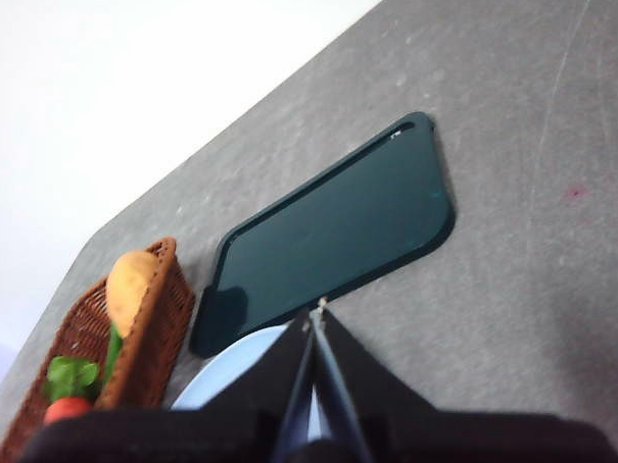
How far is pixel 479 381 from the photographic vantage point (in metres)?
0.224

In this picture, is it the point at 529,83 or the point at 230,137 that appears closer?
the point at 529,83

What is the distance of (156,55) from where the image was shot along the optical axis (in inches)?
29.86

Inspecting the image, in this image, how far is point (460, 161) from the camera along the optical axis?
1.092 ft

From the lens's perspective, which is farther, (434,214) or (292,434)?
(434,214)

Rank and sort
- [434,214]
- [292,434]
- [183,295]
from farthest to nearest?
[183,295] → [434,214] → [292,434]

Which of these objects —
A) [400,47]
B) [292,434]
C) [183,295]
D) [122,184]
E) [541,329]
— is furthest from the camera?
[122,184]

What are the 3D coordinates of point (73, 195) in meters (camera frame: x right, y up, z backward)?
(-0.497, 0.076, -0.982)

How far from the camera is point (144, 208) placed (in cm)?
88.4

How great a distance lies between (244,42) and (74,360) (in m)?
0.523

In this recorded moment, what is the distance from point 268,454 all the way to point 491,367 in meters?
0.186

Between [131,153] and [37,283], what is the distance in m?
0.493

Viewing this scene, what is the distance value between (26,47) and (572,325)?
0.877 meters

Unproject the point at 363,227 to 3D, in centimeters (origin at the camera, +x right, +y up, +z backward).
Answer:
(4.2, 0.3, -35.5)

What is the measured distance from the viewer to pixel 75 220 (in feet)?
3.390

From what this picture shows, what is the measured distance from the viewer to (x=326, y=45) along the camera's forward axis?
2.383 feet

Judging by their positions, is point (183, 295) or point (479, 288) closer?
point (479, 288)

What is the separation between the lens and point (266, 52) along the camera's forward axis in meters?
0.741

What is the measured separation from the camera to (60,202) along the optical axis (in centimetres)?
99.9

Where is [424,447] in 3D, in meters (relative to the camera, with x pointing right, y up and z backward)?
(0.013, -0.025, -0.053)

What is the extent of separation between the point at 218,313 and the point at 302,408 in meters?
0.341

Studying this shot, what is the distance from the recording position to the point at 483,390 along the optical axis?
0.722 feet

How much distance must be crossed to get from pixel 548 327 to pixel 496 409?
4.5 centimetres
